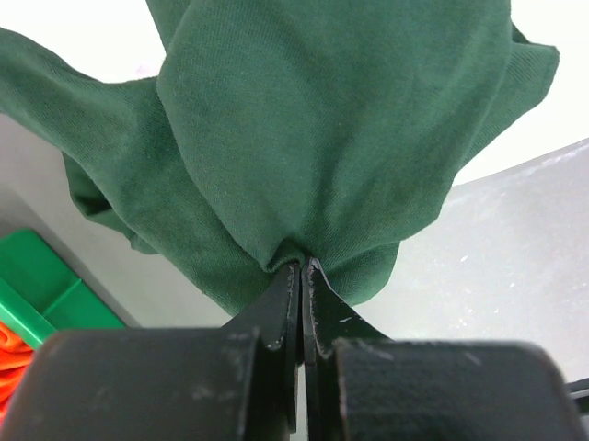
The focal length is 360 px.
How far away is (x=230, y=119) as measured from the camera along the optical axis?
0.141 metres

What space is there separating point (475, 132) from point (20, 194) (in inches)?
10.70

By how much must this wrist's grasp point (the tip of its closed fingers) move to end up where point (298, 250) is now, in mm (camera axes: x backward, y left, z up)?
(1, 1, 7)

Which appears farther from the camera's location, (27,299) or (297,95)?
(27,299)

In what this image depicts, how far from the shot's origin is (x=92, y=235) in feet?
0.803

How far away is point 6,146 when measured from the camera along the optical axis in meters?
0.219

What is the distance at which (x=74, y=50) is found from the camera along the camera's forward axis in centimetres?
18.7

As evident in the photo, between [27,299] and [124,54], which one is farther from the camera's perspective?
[27,299]

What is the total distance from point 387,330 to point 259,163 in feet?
0.575

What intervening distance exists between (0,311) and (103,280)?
69 millimetres

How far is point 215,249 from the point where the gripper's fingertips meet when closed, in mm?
42

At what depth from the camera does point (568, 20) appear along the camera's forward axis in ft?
0.500

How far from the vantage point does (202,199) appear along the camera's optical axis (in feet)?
0.539

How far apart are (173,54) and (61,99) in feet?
0.221

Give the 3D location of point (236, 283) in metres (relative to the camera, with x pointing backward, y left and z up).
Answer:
(-0.163, 0.029, -0.028)

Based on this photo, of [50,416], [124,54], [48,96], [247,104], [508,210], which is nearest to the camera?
[50,416]

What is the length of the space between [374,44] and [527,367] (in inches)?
5.29

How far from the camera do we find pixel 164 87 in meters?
0.139

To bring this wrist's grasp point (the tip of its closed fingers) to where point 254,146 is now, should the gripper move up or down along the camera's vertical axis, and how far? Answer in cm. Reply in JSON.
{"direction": "up", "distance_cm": 4.9}

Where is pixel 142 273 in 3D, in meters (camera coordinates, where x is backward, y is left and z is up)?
(-0.256, 0.112, -0.037)

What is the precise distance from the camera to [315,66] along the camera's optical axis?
0.141 meters

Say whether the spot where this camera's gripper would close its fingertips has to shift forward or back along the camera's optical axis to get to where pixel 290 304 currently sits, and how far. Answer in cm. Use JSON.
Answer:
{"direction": "back", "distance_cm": 5.5}

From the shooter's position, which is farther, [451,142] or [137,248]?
[137,248]

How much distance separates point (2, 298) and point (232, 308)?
13.9 cm

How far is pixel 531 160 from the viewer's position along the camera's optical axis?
0.196 m

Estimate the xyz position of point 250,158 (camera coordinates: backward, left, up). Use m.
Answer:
(-0.144, 0.019, 0.025)

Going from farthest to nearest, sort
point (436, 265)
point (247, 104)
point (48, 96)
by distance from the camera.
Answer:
point (436, 265) > point (48, 96) > point (247, 104)
